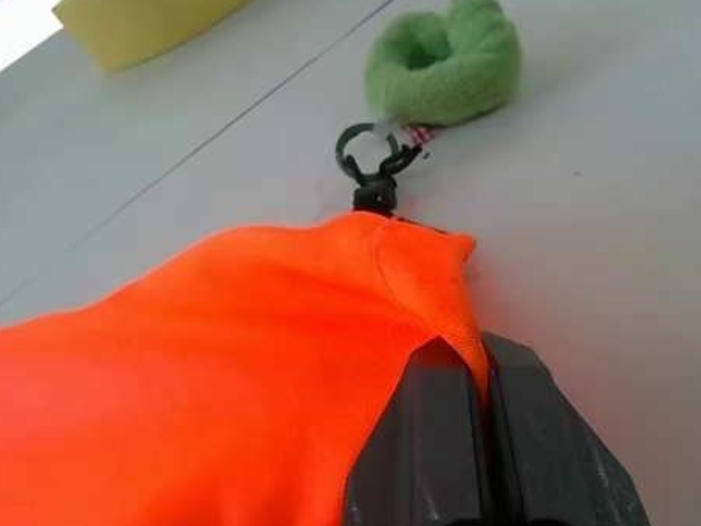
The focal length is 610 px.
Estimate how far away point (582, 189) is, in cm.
18.1
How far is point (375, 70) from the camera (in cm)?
23.0
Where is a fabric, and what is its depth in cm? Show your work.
Location: (438, 70)
Edge pixels: (368, 94), (515, 34)
Size in the image = sqrt((515 - 368)^2 + (94 - 34)^2) = 159 px
Actual size: about 5.8 cm
Depth = focal length * actual size / size in the image = 610 * 5.8 / 159 = 22.3 cm
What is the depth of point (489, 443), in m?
0.07
